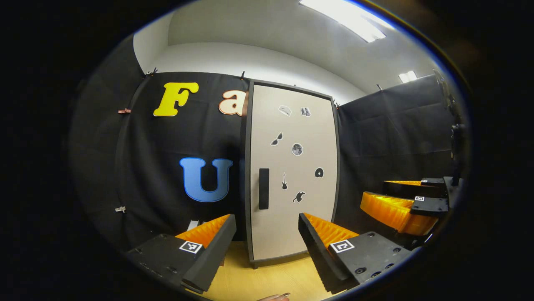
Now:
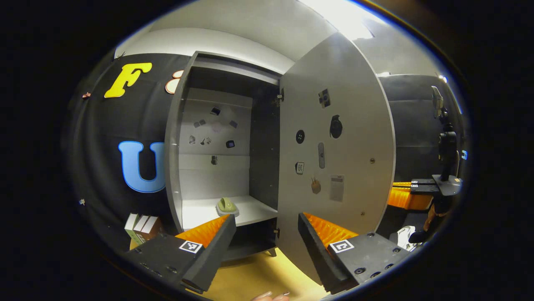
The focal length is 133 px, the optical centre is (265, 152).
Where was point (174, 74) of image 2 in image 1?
[224, 95]
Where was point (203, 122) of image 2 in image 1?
hidden
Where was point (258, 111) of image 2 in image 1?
hidden
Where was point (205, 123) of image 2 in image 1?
hidden
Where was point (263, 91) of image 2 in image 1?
hidden
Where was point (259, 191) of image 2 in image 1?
hidden
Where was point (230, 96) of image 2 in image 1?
hidden
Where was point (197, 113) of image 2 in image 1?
hidden
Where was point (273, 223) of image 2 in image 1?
hidden
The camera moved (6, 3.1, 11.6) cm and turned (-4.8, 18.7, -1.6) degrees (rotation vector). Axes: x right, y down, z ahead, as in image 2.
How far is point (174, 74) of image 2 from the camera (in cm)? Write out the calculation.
Match in image 1: (224, 95)
Lens distortion: too large to triangulate
Estimated depth ≈ 60.8 cm
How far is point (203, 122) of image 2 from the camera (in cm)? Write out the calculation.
Match in image 1: hidden, so can't triangulate
Estimated depth ≈ 57.8 cm
